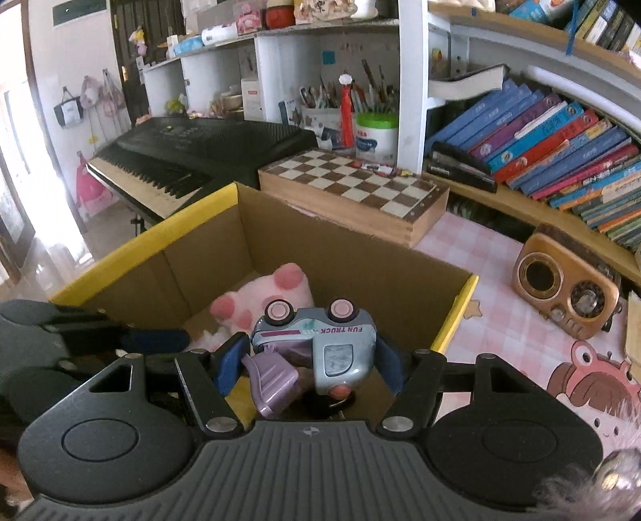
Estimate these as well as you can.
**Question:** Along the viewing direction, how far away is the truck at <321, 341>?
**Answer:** approx. 116 millimetres

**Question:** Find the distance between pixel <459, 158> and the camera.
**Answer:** approx. 437 millimetres

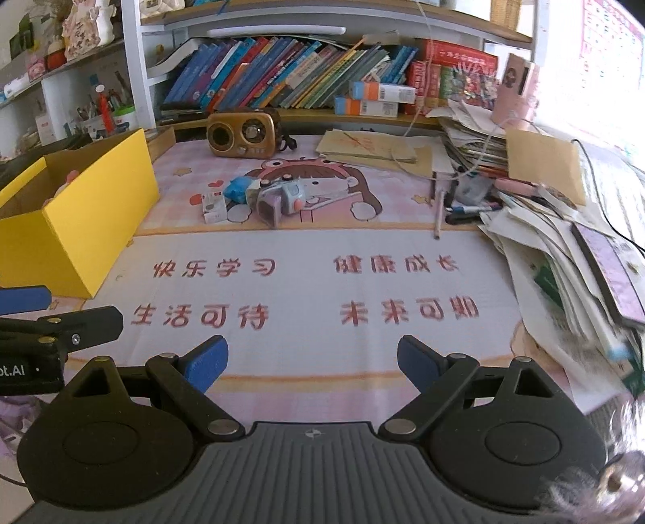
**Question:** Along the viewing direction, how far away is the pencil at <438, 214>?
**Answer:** approx. 374 millimetres

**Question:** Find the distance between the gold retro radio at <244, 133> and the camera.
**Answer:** approx. 480 millimetres

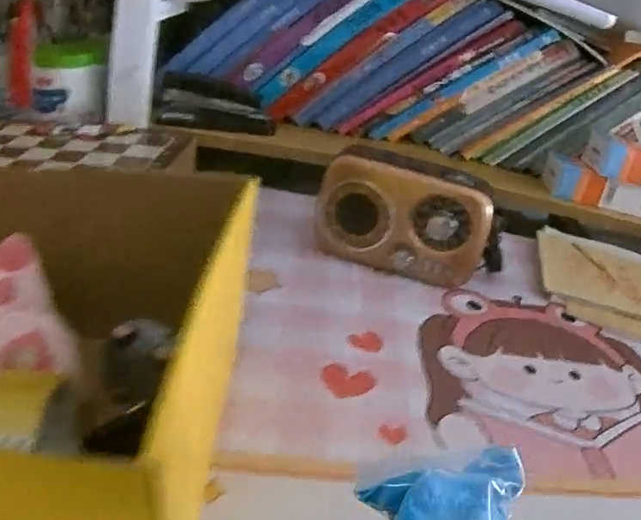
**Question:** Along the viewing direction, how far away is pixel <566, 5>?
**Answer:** approx. 612 millimetres

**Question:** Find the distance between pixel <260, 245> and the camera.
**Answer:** approx. 535 millimetres

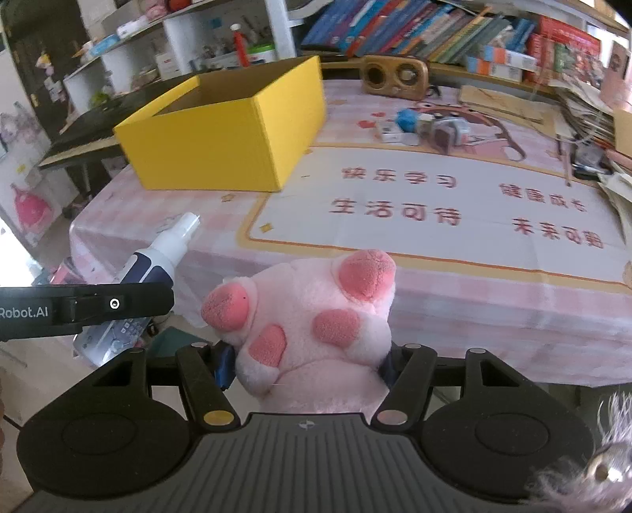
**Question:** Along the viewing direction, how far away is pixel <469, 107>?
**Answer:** approx. 451 millimetres

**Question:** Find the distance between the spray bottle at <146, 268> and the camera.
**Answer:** approx. 157 millimetres

